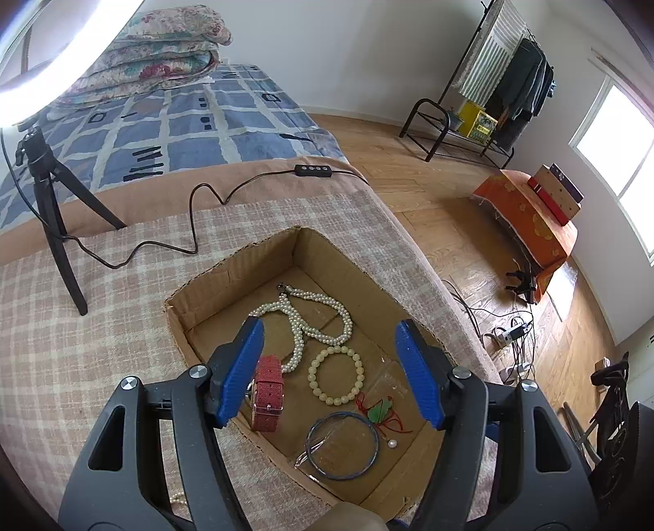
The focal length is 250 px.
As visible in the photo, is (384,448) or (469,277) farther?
(469,277)

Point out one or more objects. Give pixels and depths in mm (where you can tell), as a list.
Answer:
- open cardboard box [245,261]: 232 mm
- blue bangle [311,441]
- cream bead bracelet [315,384]
- ring-light tripod [53,216]
- pearl necklace [346,323]
- red watch [268,392]: 157 mm

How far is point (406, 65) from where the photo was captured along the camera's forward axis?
4.476ft

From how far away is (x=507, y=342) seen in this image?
74.8 centimetres

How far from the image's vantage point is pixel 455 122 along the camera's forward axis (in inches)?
58.54

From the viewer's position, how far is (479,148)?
2.310 metres

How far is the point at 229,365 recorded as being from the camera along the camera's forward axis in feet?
0.254

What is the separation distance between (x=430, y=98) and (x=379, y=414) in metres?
2.270

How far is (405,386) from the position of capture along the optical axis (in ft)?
0.781

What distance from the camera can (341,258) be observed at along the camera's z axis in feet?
0.836

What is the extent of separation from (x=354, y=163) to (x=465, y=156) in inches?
59.33

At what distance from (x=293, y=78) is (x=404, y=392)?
62.64 inches

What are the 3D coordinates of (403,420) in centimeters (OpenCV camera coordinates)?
(7.8, 16.9, 21.4)

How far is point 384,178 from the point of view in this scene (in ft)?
3.911

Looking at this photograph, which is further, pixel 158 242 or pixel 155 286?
pixel 158 242

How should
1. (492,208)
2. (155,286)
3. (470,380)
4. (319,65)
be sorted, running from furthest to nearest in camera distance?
1. (492,208)
2. (319,65)
3. (155,286)
4. (470,380)

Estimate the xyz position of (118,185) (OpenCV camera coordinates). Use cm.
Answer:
(-33.8, -11.7, 29.0)

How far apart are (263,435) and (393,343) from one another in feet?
0.530
